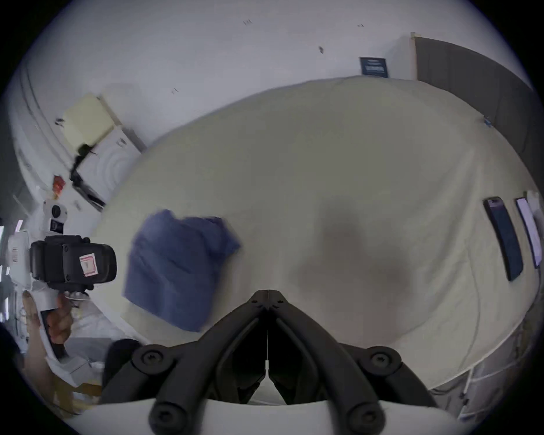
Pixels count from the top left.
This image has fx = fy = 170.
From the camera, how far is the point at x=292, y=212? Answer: 23.8 cm
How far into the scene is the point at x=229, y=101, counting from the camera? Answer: 88.6 cm
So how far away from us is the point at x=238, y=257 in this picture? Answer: 22.8 cm
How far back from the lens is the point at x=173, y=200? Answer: 36.4 cm
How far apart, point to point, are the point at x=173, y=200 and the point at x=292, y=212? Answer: 30.4 cm
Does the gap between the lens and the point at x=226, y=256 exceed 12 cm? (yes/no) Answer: yes
